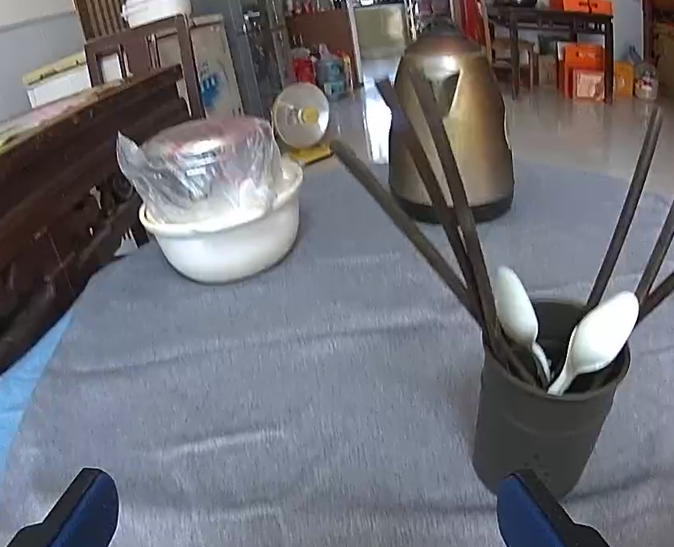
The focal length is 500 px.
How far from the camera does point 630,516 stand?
0.22 metres

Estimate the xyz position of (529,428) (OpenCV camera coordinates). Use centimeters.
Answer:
(9.1, 7.0, 21.2)

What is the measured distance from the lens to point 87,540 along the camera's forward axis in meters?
0.08

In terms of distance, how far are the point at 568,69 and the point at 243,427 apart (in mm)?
3956

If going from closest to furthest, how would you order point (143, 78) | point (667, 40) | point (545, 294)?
point (545, 294) → point (143, 78) → point (667, 40)

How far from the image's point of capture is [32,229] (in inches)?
18.29

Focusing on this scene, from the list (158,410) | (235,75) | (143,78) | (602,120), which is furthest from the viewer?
(602,120)

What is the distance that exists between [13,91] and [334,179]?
157.1 cm

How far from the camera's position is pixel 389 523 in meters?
0.25

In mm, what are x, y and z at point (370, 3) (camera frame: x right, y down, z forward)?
(332, -2446, 3994)

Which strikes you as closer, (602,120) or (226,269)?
(226,269)

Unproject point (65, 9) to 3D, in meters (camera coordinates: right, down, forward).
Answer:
(-1.196, -1.265, 1.793)

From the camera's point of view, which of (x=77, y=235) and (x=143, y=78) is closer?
(x=77, y=235)

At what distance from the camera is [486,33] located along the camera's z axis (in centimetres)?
357.6

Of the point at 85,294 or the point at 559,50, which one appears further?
the point at 559,50

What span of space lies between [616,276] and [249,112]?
246.1 centimetres

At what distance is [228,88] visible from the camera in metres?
2.27

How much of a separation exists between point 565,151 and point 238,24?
183.4 centimetres

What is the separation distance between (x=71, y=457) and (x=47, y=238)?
28.9 centimetres

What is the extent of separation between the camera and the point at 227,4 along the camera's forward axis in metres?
2.36

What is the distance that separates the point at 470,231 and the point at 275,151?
311 millimetres

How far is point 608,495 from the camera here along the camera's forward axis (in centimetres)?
23.9

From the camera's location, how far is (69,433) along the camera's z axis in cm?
33.0
